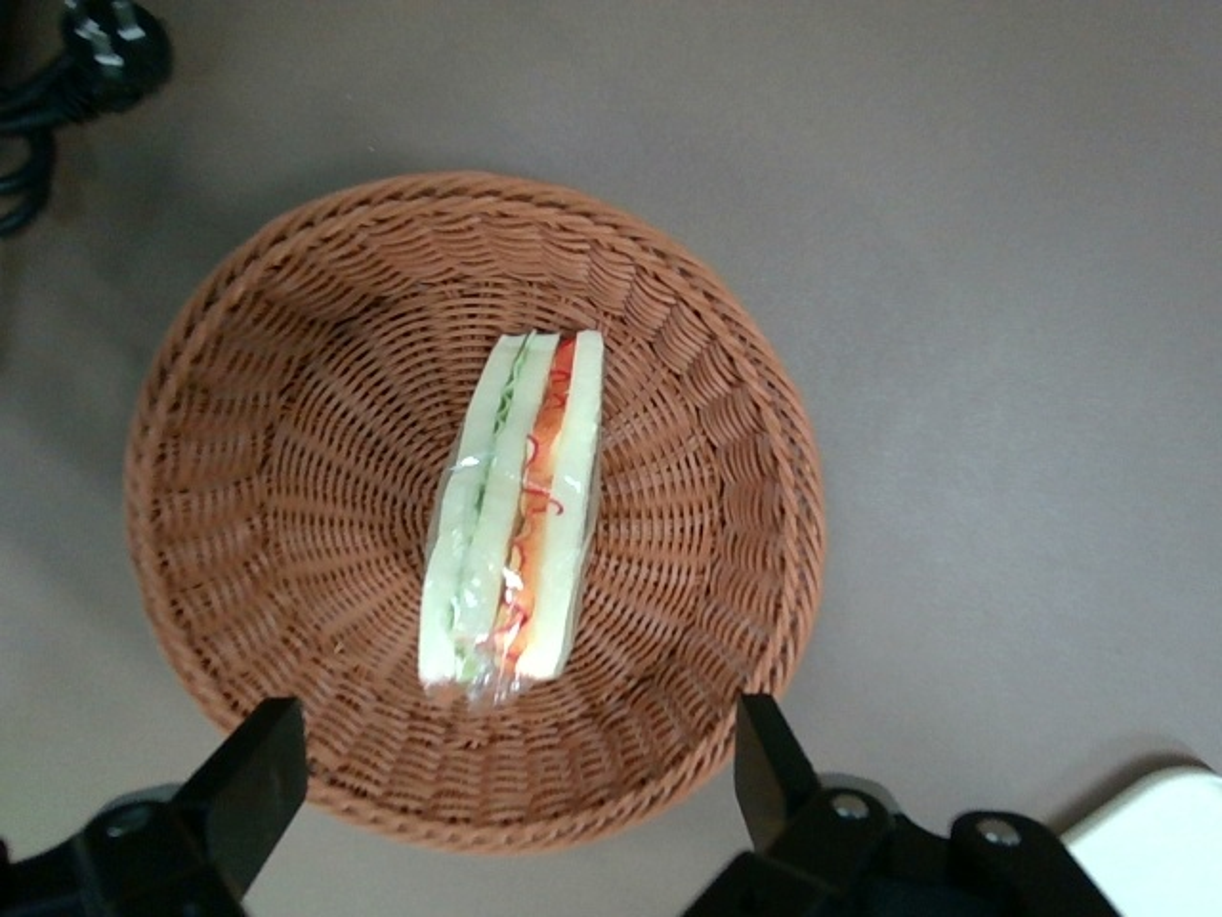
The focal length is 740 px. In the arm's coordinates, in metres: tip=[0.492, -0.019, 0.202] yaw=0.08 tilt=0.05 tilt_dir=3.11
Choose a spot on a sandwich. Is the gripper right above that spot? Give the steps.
Sandwich: pixel (514, 509)
Going straight down, the gripper lands at: (608, 522)
Gap right in the picture ≈ -0.028 m
Gap up in the picture ≈ 0.023 m
Picture right, in the arm's axes = (cos(yaw), sin(yaw)) = (cos(0.08), sin(0.08)) = (0.997, 0.080)
Picture up, in the arm's axes = (-sin(yaw), cos(yaw)) = (-0.080, 0.997)
Move = gap right × picture right + gap up × picture up = -0.028 × (0.997, 0.080) + 0.023 × (-0.080, 0.997) = (-0.030, 0.021) m
Goal = tip + move = (0.492, -0.019) + (-0.030, 0.021) = (0.462, 0.002) m
Length of the move = √((-0.030)² + 0.021²) = 0.037 m
Lined up (within 0.02 m)? 0.037 ≥ 0.02, so no
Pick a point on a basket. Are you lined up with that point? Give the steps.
Basket: pixel (289, 381)
Going straight down, the gripper lands at: (608, 522)
Gap right in the picture ≈ -0.146 m
Gap up in the picture ≈ 0.066 m
Picture right, in the arm's axes = (cos(yaw), sin(yaw)) = (cos(0.08), sin(0.08)) = (0.997, 0.080)
Picture up, in the arm's axes = (-sin(yaw), cos(yaw)) = (-0.080, 0.997)
Move = gap right × picture right + gap up × picture up = -0.146 × (0.997, 0.080) + 0.066 × (-0.080, 0.997) = (-0.151, 0.054) m
Goal = tip + move = (0.492, -0.019) + (-0.151, 0.054) = (0.341, 0.035) m
Length of the move = √((-0.151)² + 0.054²) = 0.160 m
Lined up (within 0.02 m)? 0.160 ≥ 0.02, so no
